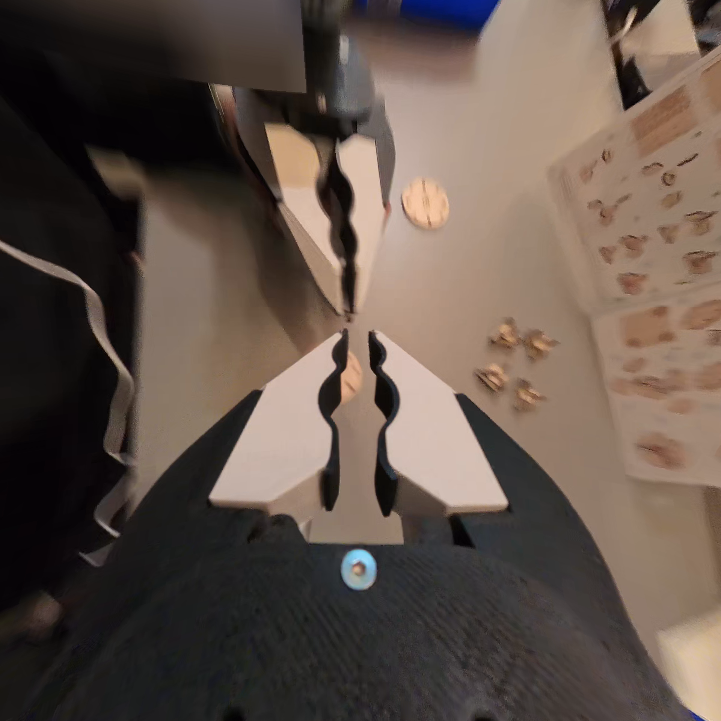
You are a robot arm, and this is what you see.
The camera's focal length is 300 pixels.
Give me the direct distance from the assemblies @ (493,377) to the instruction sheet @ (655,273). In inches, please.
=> 7.3
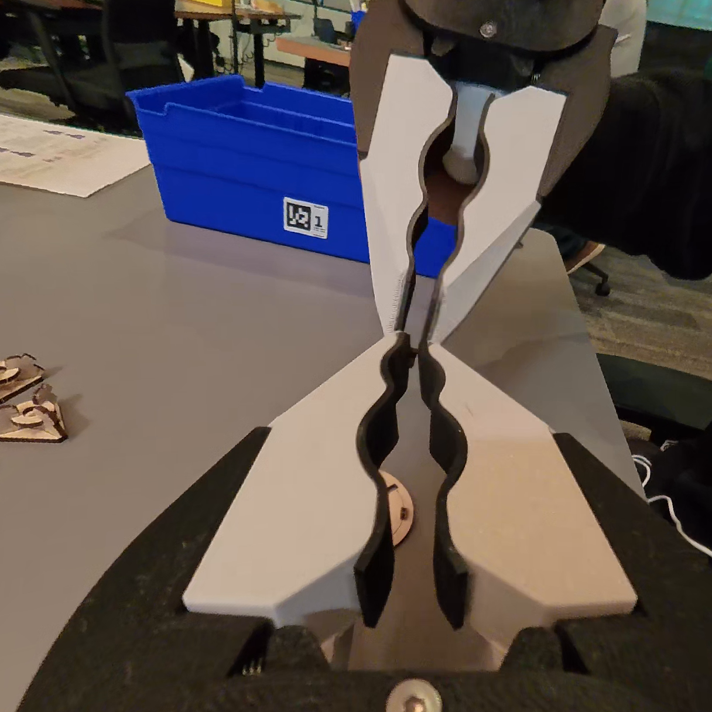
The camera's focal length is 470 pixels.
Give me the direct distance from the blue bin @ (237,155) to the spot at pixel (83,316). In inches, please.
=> 7.1
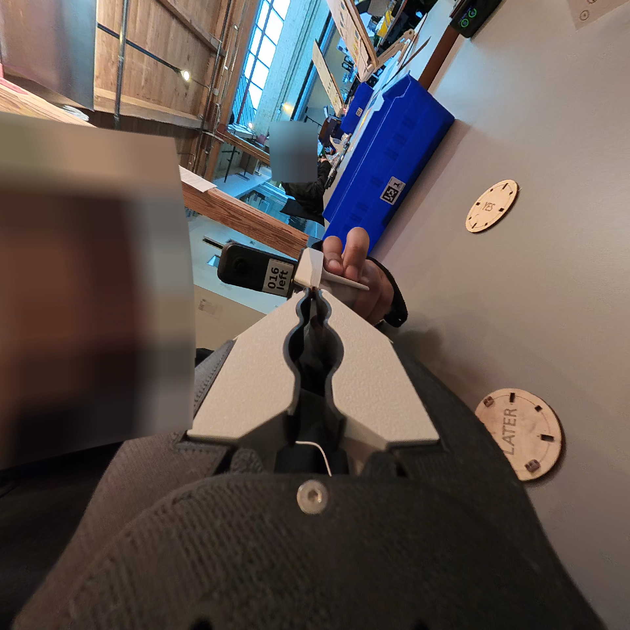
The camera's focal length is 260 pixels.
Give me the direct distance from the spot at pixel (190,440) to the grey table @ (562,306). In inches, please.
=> 8.4
